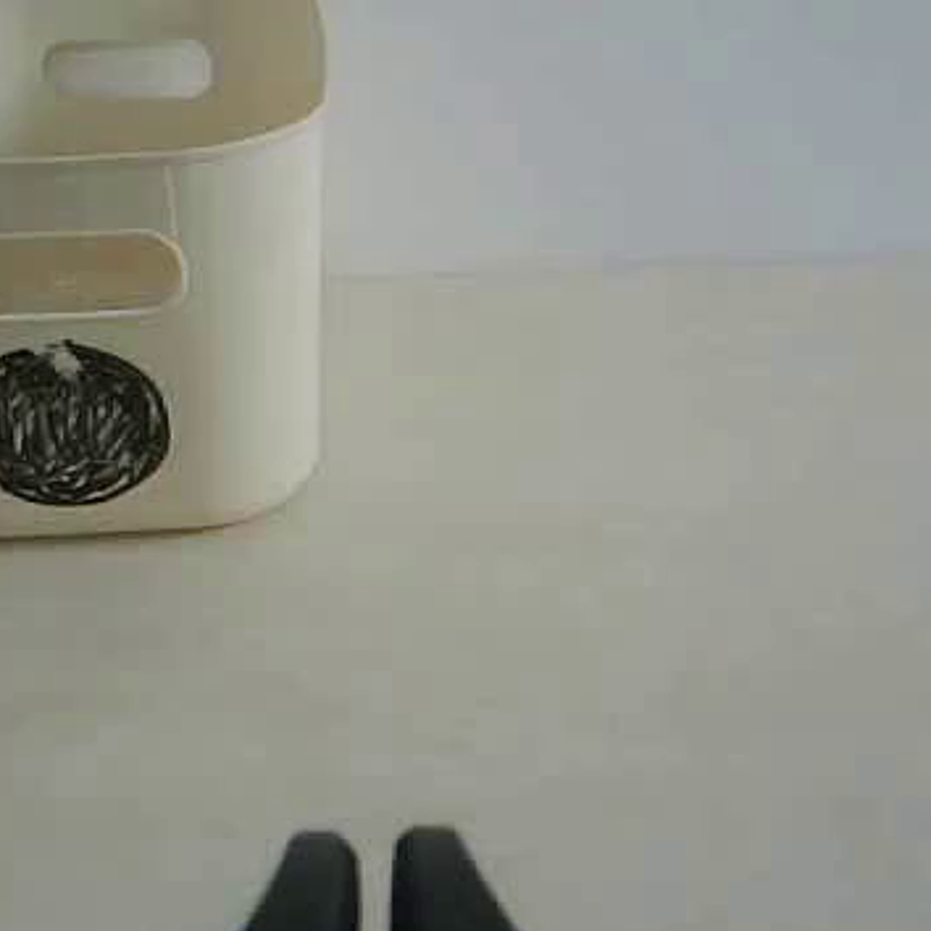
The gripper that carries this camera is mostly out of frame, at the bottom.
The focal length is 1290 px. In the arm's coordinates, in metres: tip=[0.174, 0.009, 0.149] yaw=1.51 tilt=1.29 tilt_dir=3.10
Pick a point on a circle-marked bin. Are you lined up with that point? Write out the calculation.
Circle-marked bin: pixel (61, 193)
Where the gripper would land, going straight down: below the picture
Error right in the picture: about -0.097 m
Error up in the picture: about 0.300 m
Picture right, in the arm's axes = (cos(yaw), sin(yaw)) = (cos(1.51), sin(1.51)) = (0.061, 0.998)
Picture up, in the arm's axes = (-sin(yaw), cos(yaw)) = (-0.998, 0.061)
Move = error right * picture right + error up * picture up = -0.097 * (0.061, 0.998) + 0.300 * (-0.998, 0.061) = (-0.305, -0.079) m
New position = tip + move = (0.174, 0.009) + (-0.305, -0.079) = (-0.131, -0.070) m
Length of the move = sqrt((-0.305)^2 + (-0.079)^2) = 0.315 m
Lined up (within 0.02 m)? 0.315 >= 0.02, so no
